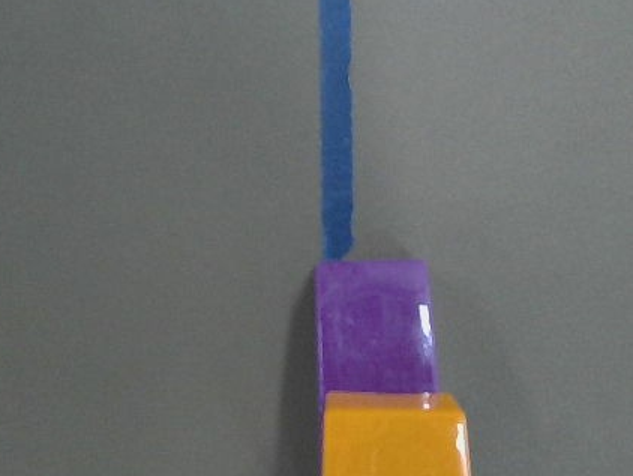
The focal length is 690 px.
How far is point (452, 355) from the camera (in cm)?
20.9
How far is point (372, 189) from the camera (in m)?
0.21
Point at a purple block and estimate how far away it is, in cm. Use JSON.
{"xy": [375, 334], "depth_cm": 18.7}
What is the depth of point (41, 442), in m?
0.20
